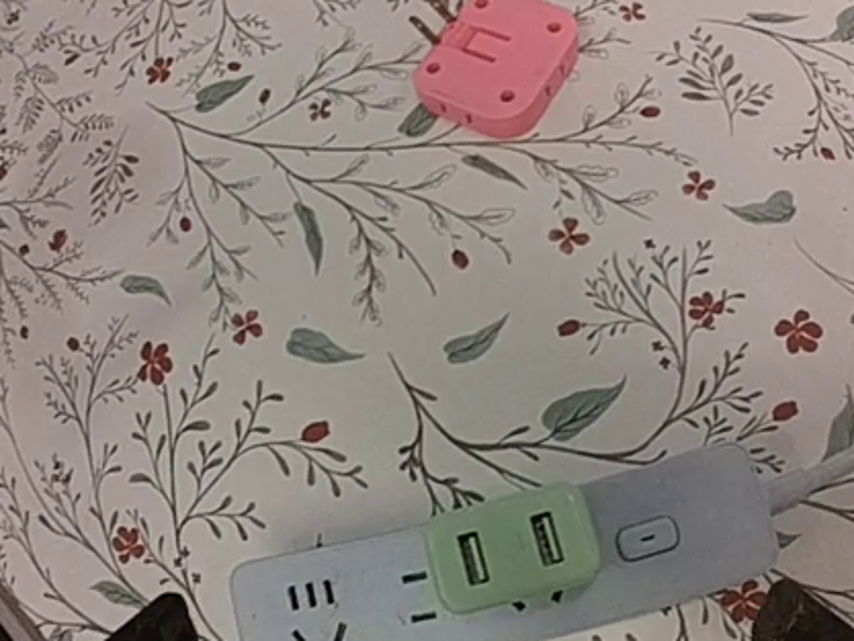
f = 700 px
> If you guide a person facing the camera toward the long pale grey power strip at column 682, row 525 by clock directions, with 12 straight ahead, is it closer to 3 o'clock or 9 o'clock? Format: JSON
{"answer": "9 o'clock"}
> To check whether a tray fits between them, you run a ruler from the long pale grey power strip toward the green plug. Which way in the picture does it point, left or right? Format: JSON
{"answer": "left"}
